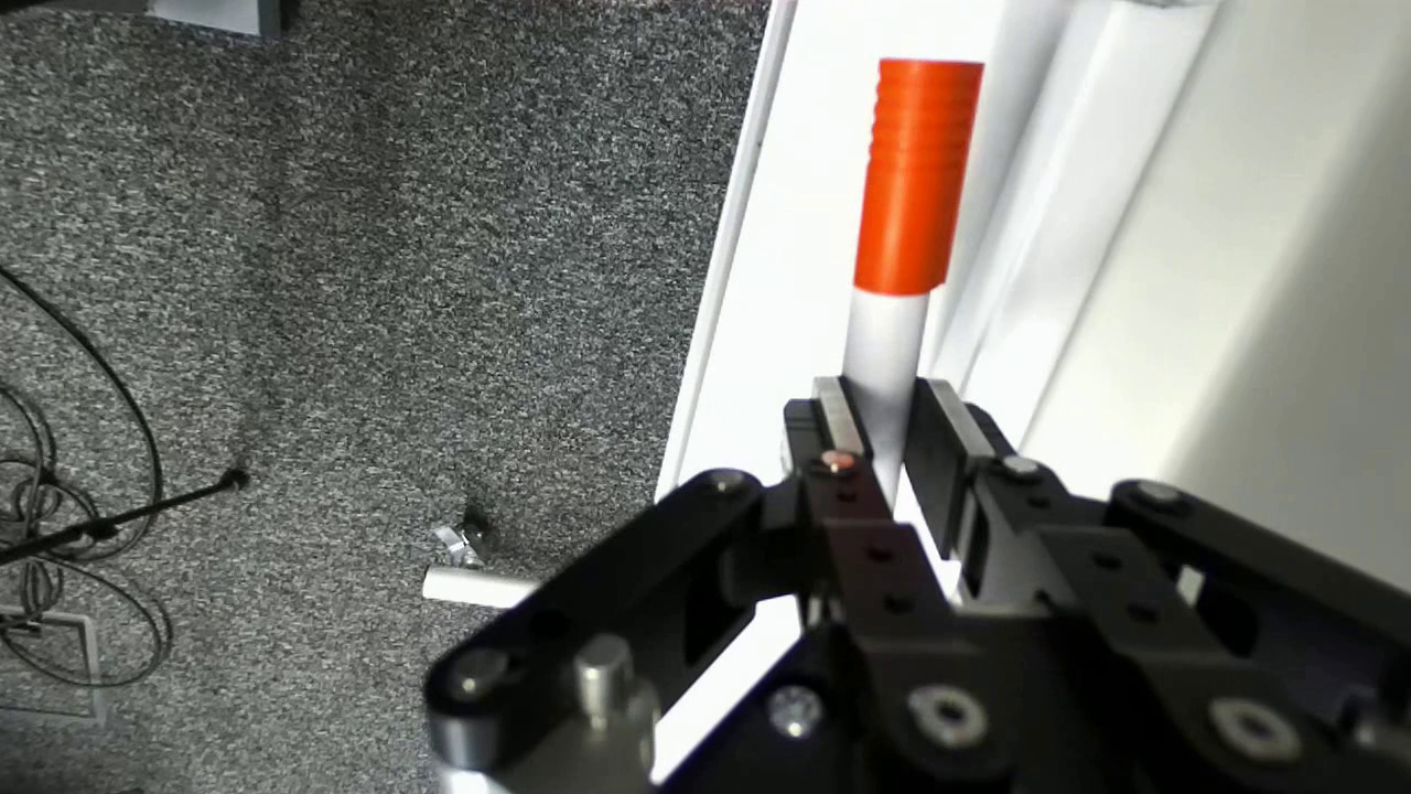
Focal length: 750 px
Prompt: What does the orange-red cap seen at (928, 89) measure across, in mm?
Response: approx. 18 millimeters

